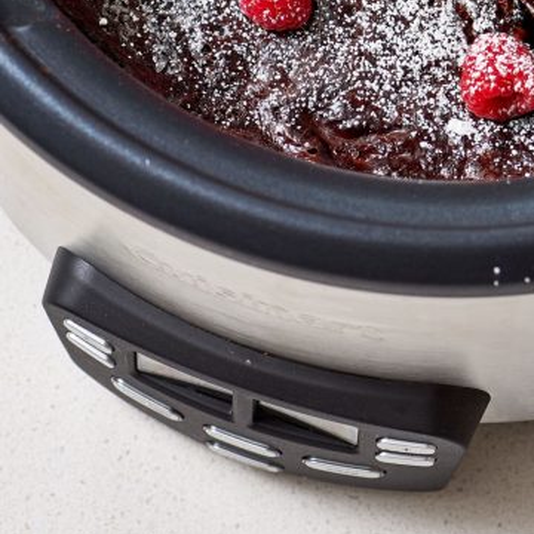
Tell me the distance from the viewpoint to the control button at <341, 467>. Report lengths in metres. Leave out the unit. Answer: 0.718
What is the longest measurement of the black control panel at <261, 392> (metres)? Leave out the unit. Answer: 0.138
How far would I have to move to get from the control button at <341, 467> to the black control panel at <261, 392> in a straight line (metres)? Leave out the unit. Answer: 0.054
